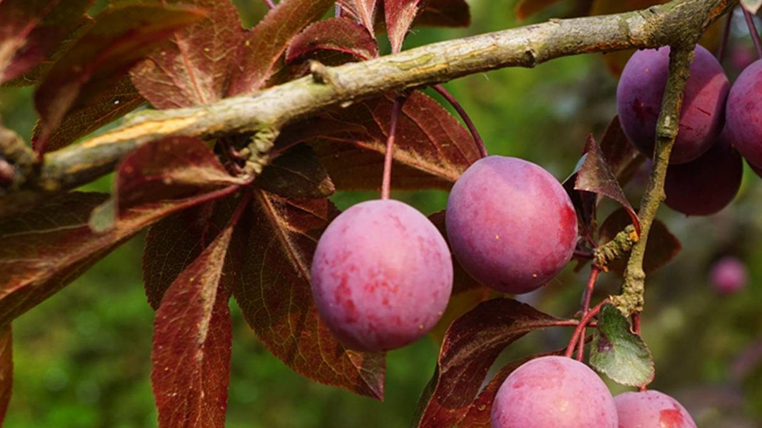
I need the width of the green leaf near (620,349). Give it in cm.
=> Around 1.2 centimeters across.
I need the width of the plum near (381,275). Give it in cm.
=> Around 2.9 centimeters across.
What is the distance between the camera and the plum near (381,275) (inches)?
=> Maybe 8.4 inches.
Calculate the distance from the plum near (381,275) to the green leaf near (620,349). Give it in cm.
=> Around 5.9 centimeters, point to point.
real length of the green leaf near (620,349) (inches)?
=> Roughly 0.7 inches.
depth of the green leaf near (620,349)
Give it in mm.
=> Depth: 245 millimeters.
